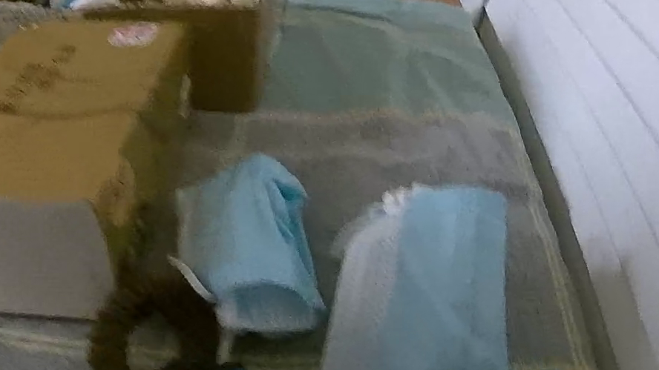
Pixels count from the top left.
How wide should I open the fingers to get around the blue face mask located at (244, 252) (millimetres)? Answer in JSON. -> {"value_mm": 48}
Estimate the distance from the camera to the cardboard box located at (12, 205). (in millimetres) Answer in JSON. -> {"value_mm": 137}
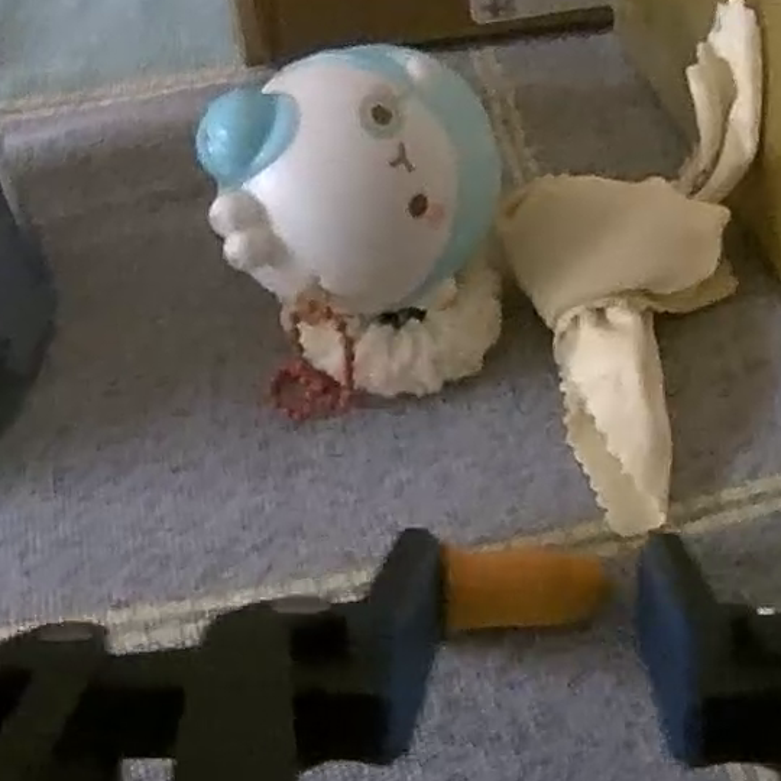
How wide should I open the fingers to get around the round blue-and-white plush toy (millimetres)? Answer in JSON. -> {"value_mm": 49}
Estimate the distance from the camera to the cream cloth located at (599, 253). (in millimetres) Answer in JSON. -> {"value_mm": 192}
